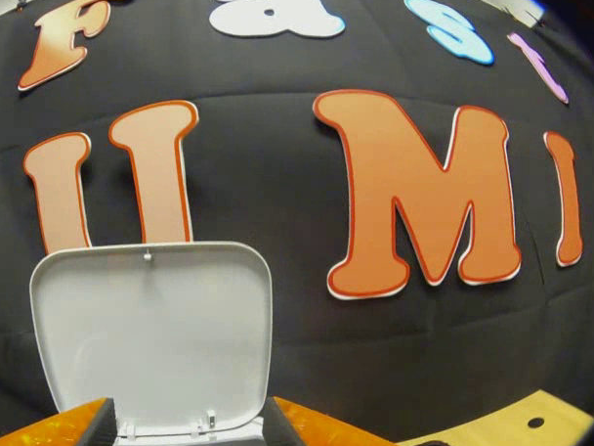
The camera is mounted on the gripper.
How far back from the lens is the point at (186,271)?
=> 246 millimetres, roughly.
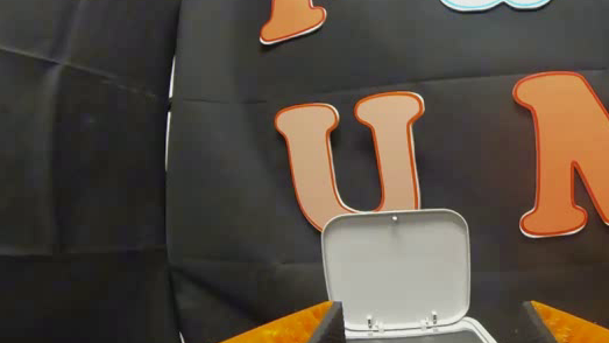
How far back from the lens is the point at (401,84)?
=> 702 millimetres, roughly.
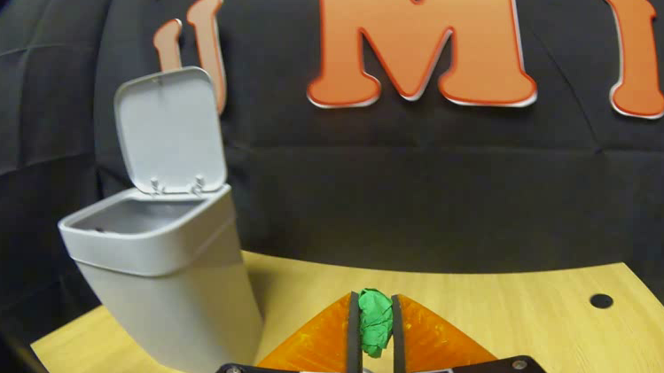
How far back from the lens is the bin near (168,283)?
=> 242 millimetres, roughly.
